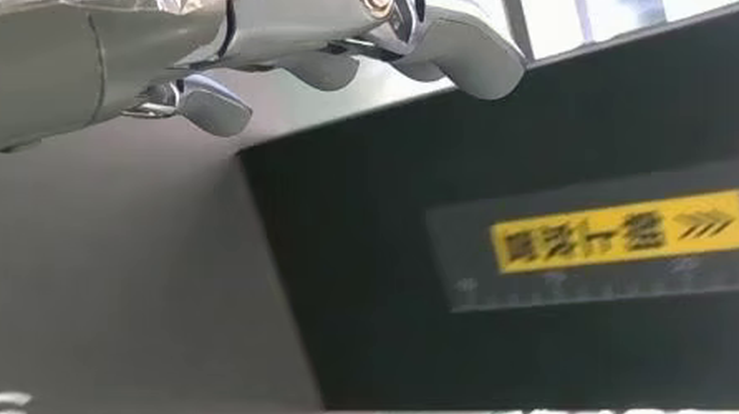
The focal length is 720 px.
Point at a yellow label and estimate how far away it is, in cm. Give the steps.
Location: (686, 226)
Endpoints: (617, 205), (625, 261)
Size in pixels = √((625 - 617)² + (261 - 205)²) = 57 px
Real size ≈ 1.9 cm
Depth = focal length × real size / size in pixels = 720 × 1.9 / 57 = 24.0 cm
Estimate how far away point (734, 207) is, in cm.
21.0
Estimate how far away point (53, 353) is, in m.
0.23
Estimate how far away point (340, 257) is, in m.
0.29
